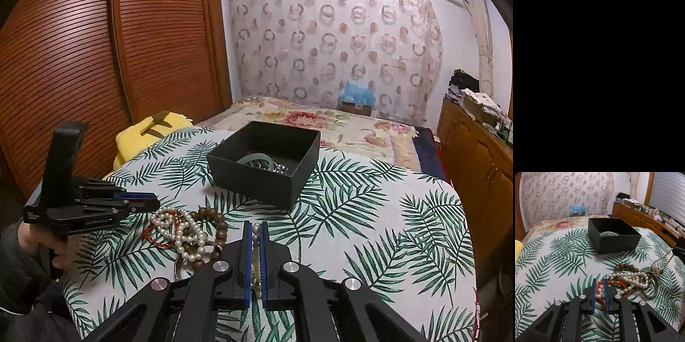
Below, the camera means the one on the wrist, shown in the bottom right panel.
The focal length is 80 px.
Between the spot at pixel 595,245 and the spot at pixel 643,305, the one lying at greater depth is the spot at pixel 595,245.
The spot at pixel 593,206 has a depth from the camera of 178 centimeters.
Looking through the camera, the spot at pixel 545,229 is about 83 centimeters away.
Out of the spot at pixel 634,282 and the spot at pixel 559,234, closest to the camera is the spot at pixel 634,282.
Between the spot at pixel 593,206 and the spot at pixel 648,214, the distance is 134 centimeters.
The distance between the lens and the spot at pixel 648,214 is 132 centimeters.
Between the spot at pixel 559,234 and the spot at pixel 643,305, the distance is 30 centimeters.
